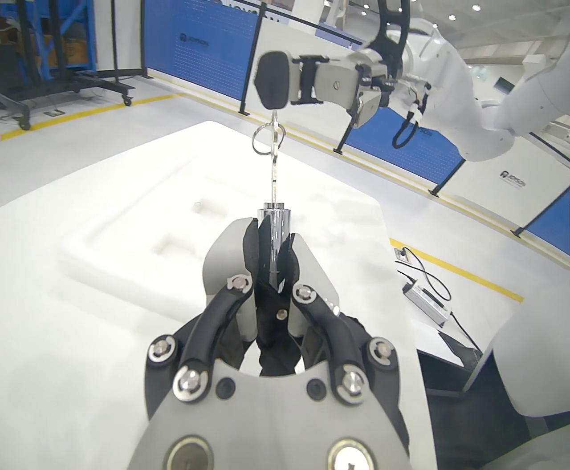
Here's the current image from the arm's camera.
Query: In this photo, does the surface at 299,6 lie less than 1400 millimeters from the point the shot was taken from?
Result: no
Query: I'd like the distance from the camera to the lock cylinder @ 276,232. In millimetres, please.
Result: 116
Query: Taking the surface at 271,219 as the reference, how far behind it is the surface at 184,53 in depth? In millimetres, please.
Result: 2548
Query: Please tell me the depth of the surface at 263,218 as seen from the camera. In millimetres, please.
Result: 119
